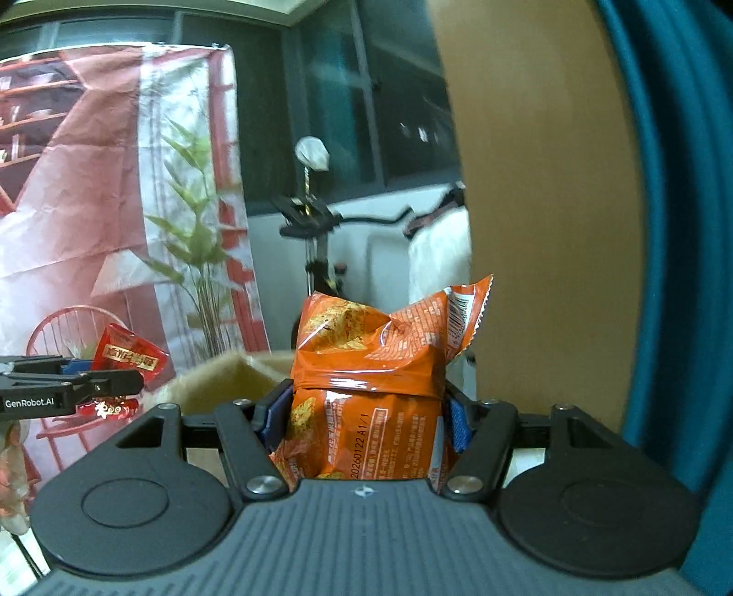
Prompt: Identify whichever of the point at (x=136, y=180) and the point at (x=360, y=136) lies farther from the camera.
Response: the point at (x=360, y=136)

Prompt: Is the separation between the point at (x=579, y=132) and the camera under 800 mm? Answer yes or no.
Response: yes

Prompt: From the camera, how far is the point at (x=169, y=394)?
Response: 327 mm

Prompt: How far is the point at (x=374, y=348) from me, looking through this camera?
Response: 124 mm

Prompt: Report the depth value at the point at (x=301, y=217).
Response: 1308 mm

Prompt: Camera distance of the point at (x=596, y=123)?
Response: 386 mm

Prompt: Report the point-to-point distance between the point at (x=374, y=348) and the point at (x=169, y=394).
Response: 311 mm

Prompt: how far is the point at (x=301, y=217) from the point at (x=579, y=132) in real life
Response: 1072 mm

